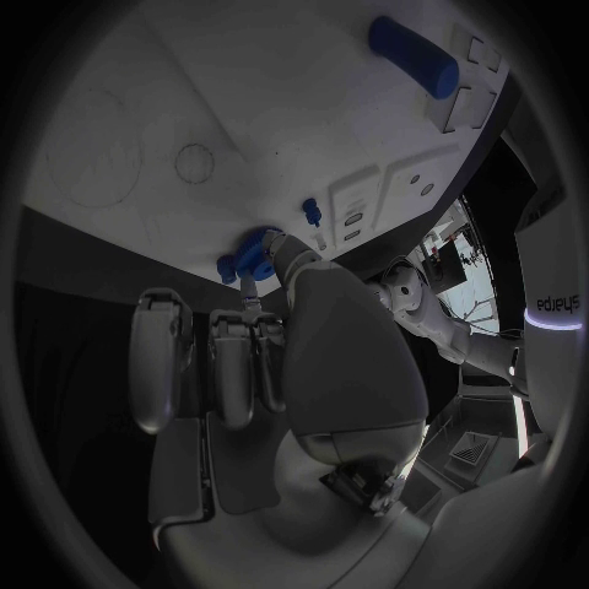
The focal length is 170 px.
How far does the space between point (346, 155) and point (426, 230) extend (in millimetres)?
428

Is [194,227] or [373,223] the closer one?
[194,227]

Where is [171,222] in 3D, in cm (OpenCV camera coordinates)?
(-9.0, -4.3, 9.9)

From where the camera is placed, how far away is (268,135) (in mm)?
68

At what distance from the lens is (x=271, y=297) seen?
375 mm

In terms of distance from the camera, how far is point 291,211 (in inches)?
5.84

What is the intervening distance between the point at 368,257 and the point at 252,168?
0.357m

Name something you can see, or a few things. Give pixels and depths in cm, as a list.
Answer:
- gear (242, 260): 15.6 cm

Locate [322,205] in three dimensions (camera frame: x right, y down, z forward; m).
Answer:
(0.031, -0.071, 0.154)

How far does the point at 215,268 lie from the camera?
17.7 centimetres

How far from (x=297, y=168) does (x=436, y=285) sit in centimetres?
193.9

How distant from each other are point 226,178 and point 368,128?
0.106 m

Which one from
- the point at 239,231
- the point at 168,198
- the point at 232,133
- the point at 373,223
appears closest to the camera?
the point at 232,133

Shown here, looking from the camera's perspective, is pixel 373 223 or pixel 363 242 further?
pixel 363 242

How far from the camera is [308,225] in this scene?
0.583 feet

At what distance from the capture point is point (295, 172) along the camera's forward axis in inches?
4.33

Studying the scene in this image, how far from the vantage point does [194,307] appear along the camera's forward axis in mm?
254

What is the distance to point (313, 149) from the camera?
97 millimetres
